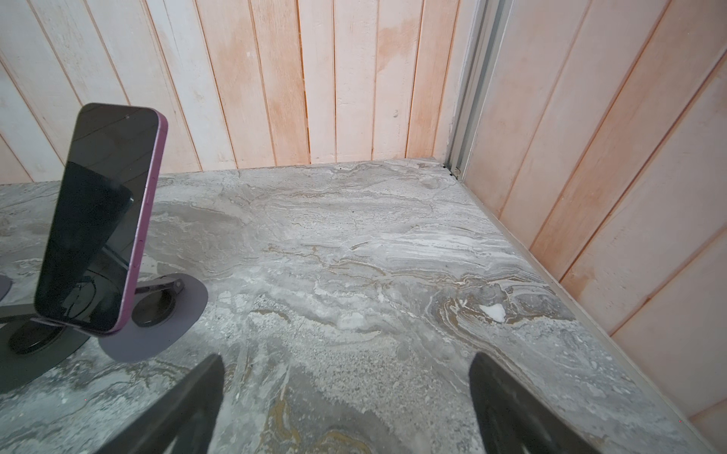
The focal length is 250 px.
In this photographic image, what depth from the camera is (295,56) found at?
1.304ft

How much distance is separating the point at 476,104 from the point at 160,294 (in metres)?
0.503

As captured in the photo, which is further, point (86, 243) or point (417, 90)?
point (417, 90)

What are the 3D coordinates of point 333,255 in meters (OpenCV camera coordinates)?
(-0.014, 0.035, 0.289)

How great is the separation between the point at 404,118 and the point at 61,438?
52.2 cm

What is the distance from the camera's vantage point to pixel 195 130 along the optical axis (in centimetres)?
43.8

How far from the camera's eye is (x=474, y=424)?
168 mm

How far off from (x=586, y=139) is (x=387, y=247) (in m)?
0.241

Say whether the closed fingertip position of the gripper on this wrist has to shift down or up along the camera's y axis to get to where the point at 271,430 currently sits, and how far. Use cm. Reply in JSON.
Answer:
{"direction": "down", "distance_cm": 7.7}

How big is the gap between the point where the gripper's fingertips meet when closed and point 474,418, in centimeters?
13.7

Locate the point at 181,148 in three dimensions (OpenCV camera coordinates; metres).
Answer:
(-0.290, -0.122, 0.452)

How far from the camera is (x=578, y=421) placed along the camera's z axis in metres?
0.169

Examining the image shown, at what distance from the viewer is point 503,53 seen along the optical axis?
14.83 inches

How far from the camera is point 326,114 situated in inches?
17.62

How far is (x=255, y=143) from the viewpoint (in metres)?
0.460

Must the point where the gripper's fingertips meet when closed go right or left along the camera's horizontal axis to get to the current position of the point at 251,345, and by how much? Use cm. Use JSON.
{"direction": "left", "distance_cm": 7.7}

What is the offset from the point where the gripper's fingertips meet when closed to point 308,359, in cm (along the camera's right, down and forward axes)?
(-2.9, 5.1, 10.7)

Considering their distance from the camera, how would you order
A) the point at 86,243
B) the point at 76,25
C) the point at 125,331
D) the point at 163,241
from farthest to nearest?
the point at 76,25 → the point at 163,241 → the point at 125,331 → the point at 86,243

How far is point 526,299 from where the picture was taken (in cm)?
24.1

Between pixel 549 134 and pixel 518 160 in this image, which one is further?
pixel 518 160

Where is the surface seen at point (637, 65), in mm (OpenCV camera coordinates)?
(263, -132, 228)

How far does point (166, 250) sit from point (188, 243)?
0.023 metres

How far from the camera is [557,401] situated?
0.177 m

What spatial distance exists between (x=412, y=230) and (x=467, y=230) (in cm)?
7.0

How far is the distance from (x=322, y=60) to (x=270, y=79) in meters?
0.088

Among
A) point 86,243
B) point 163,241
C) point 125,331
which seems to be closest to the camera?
point 86,243

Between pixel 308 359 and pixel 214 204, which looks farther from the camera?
pixel 214 204
